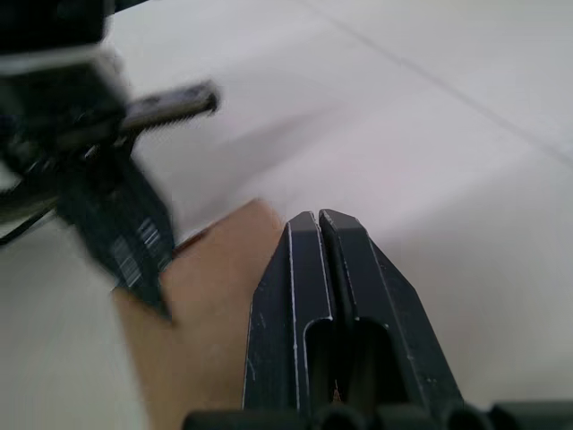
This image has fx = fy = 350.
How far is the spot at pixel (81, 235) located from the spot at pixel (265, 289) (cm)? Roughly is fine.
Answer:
9
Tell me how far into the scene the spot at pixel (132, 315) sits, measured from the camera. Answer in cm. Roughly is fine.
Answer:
12
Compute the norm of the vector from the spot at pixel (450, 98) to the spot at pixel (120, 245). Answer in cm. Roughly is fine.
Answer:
24
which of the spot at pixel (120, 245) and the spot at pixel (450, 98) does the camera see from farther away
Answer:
spot at pixel (450, 98)
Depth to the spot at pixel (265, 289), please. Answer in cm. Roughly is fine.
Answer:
7
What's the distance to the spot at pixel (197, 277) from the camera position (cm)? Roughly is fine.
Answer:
12
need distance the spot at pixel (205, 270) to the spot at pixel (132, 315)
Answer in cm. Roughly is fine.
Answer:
3
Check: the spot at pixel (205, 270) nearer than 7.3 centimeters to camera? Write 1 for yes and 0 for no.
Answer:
0
